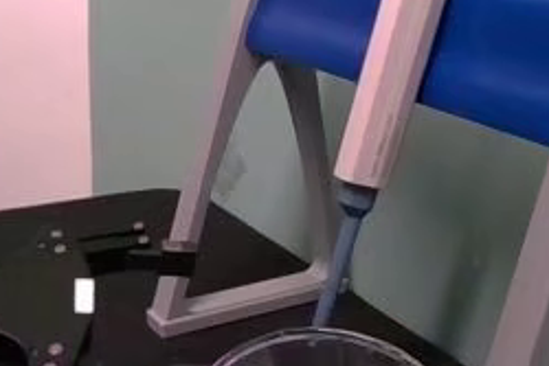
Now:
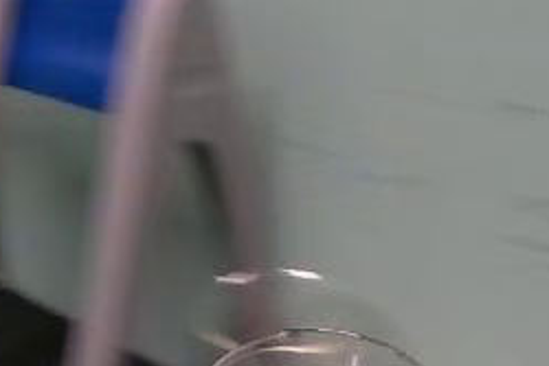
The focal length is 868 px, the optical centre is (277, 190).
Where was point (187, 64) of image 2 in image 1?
out of view
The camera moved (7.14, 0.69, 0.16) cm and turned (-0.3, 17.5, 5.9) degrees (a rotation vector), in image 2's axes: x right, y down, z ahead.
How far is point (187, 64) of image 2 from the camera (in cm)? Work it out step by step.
Same point in image 1: out of view, so can't triangulate
Depth by eye ≈ 38.1 cm
